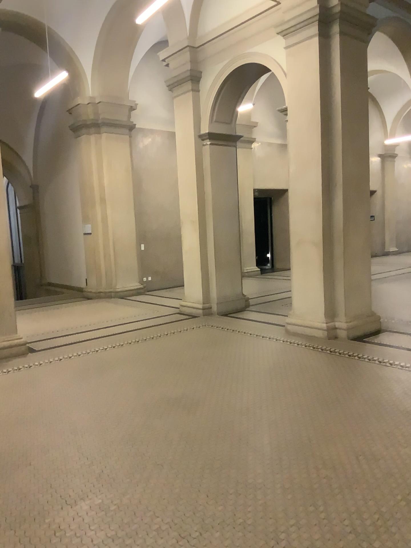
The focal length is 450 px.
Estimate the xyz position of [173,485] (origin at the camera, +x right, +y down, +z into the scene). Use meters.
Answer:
(-0.19, 1.33, 2.77)

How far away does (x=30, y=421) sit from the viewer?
3816 mm

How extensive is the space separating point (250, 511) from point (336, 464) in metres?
0.72

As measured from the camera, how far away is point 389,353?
5.00 metres

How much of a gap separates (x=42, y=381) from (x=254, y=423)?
2436mm

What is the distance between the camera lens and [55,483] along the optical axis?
287 cm

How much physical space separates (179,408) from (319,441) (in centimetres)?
124

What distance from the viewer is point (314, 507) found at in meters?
2.49

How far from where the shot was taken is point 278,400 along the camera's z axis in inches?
157

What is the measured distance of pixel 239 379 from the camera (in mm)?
4574

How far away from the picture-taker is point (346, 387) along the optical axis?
4199 millimetres

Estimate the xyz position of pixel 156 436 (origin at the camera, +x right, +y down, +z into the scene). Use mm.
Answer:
(-364, 1272, 3428)

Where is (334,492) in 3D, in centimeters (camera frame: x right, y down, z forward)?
(74, 129, 261)

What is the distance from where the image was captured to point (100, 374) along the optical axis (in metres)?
4.89

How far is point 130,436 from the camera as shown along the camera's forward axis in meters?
3.45
